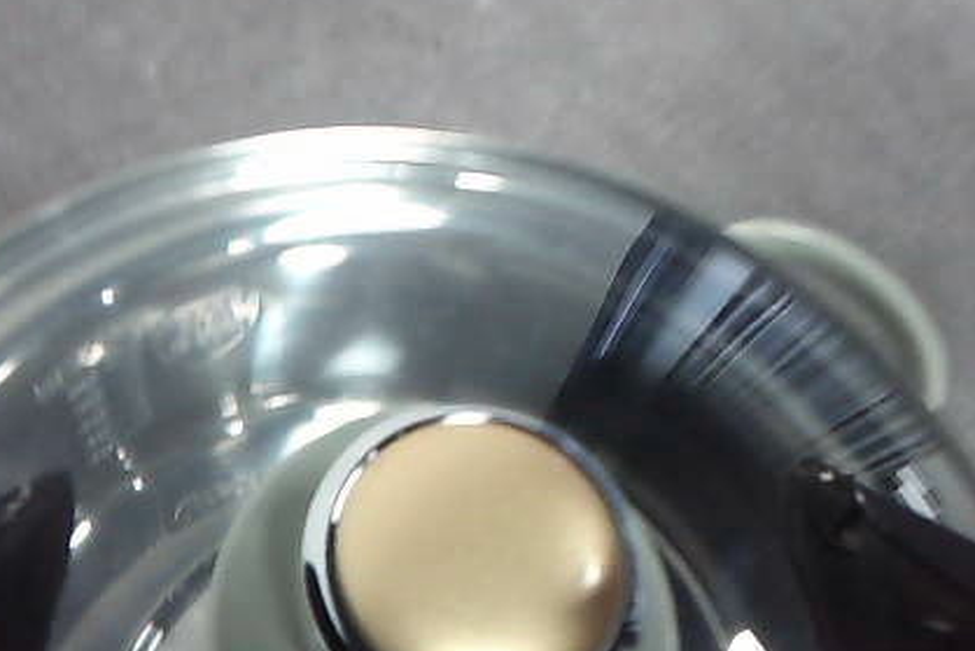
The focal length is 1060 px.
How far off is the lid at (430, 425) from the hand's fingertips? approx. 2.5 cm
